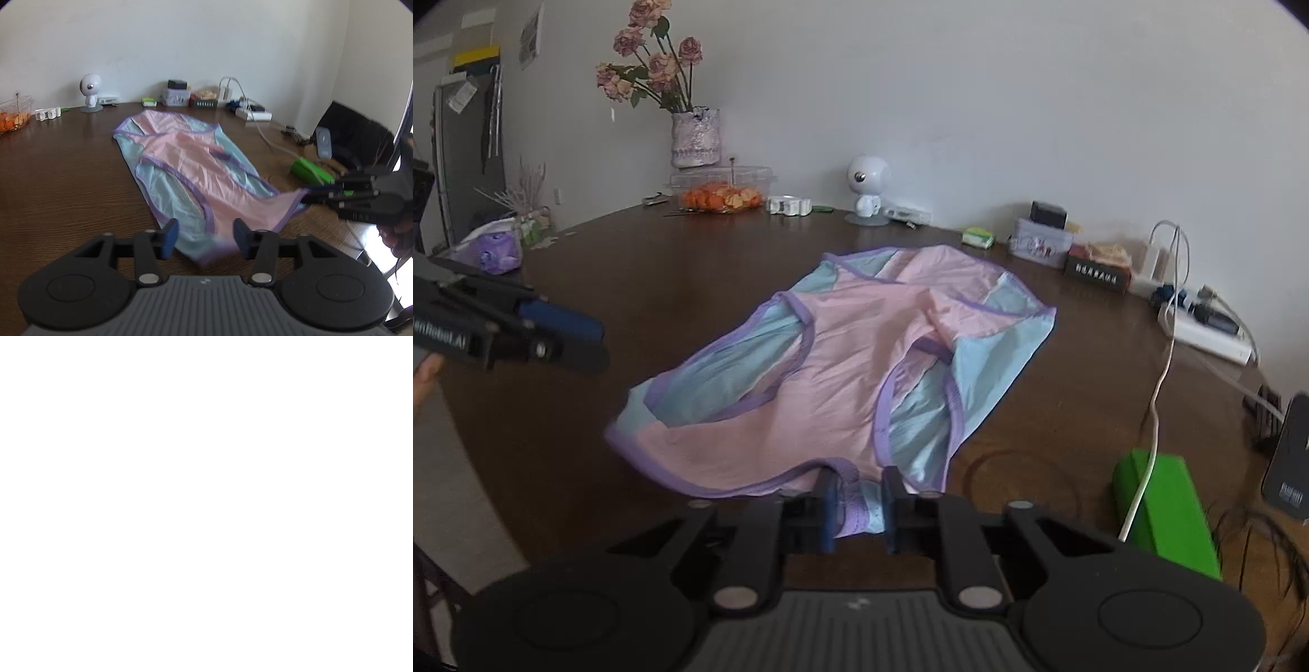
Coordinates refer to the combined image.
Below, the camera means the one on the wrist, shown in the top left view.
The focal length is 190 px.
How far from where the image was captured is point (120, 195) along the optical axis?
0.237 meters

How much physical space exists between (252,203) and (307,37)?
1156mm

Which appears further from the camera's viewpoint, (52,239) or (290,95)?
(290,95)

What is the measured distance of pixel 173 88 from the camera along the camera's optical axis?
679 millimetres

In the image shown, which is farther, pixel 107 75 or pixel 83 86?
pixel 107 75

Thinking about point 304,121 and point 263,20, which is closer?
point 263,20

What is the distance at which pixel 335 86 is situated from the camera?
1.090 m

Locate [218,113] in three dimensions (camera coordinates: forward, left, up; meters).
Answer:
(0.668, -0.044, 0.213)

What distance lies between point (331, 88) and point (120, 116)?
1429mm

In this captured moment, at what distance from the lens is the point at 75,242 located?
0.162 meters

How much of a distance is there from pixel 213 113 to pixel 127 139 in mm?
389

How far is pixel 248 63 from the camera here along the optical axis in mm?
813

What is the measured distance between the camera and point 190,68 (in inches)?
28.77

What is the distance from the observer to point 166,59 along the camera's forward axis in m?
0.671

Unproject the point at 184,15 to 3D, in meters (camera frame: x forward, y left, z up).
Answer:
(0.580, 0.087, 0.631)

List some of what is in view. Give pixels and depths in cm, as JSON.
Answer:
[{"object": "white power strip", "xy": [254, 114], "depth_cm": 67.3}, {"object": "small white robot figurine", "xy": [90, 90], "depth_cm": 53.2}, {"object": "dark wooden table", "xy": [65, 186], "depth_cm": 22.5}]

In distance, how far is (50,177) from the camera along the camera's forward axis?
0.761ft

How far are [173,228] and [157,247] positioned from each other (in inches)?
1.07
